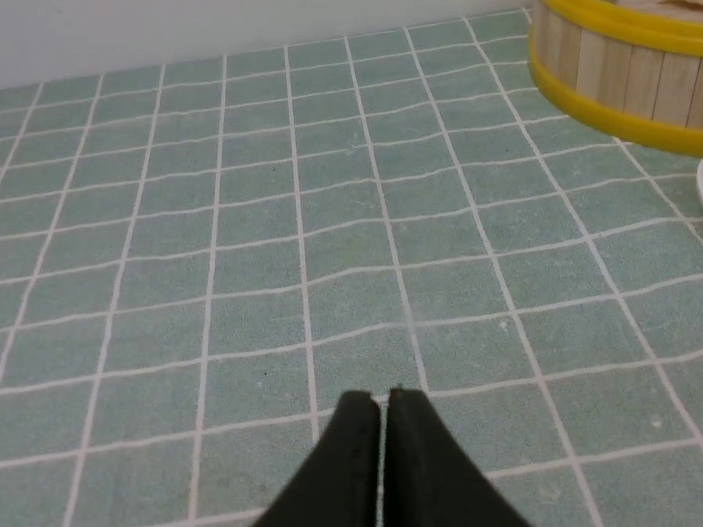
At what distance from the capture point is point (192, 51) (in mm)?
562

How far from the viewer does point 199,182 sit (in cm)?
43.0

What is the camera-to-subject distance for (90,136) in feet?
1.604

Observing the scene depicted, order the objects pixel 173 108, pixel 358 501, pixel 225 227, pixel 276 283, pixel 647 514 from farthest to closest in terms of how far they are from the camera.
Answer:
pixel 173 108, pixel 225 227, pixel 276 283, pixel 647 514, pixel 358 501

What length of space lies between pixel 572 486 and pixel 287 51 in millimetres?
414

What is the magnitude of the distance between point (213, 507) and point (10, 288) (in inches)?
7.29

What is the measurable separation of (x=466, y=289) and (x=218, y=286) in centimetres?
12.3

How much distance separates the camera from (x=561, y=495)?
24.9 centimetres

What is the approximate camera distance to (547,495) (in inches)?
9.81

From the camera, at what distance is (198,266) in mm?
368

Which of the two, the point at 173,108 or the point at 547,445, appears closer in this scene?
the point at 547,445

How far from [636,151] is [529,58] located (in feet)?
0.376

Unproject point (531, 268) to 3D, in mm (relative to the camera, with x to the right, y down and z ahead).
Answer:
(87, 3, 339)

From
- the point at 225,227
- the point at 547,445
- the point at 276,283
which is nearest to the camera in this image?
the point at 547,445

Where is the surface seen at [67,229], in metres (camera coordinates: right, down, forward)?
(-0.162, -0.020, 0.407)

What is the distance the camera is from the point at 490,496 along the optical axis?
0.082 metres

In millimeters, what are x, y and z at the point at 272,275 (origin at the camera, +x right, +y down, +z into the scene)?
(-40, 6, 357)

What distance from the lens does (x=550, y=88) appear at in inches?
17.65

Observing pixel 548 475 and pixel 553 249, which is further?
pixel 553 249

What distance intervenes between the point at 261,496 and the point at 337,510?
7.70 inches

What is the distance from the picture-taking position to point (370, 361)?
0.304 metres

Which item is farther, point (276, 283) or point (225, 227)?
point (225, 227)
